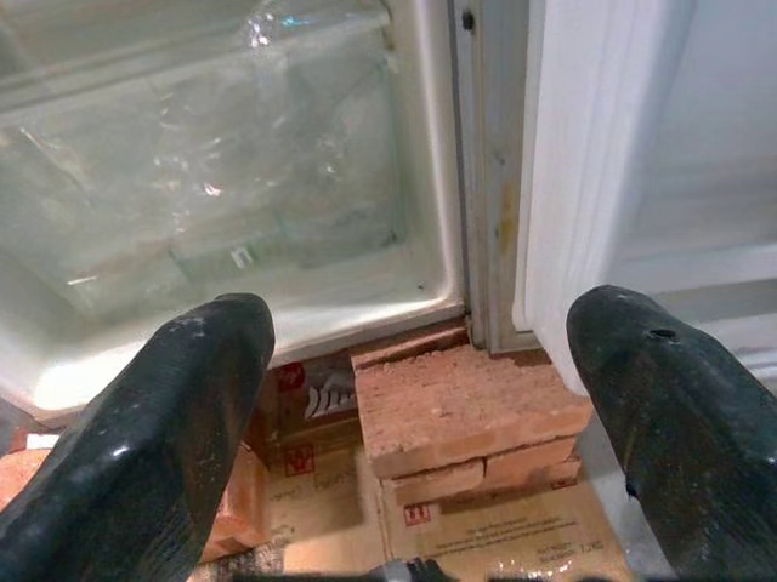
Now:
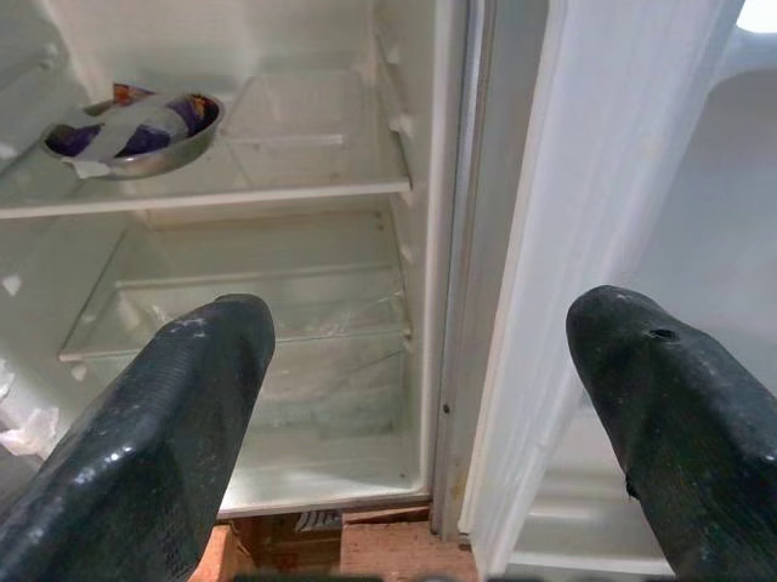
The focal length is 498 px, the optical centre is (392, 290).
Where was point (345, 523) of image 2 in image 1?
[357, 369]
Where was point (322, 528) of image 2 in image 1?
[338, 409]
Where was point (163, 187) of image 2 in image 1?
out of view
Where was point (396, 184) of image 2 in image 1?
out of view
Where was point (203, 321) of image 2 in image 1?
on the gripper
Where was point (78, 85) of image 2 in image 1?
out of view
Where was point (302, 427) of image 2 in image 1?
[274, 255]
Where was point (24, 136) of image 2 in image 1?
out of view
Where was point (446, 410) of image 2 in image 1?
[463, 39]
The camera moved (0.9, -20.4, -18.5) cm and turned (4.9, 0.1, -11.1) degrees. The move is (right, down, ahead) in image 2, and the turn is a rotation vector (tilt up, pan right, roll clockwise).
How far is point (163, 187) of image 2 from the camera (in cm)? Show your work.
Same point in image 1: out of view, so can't triangulate
Estimated depth ≈ 43.2 cm
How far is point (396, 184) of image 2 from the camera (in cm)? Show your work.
Same point in image 1: out of view, so can't triangulate
Estimated depth ≈ 43.0 cm
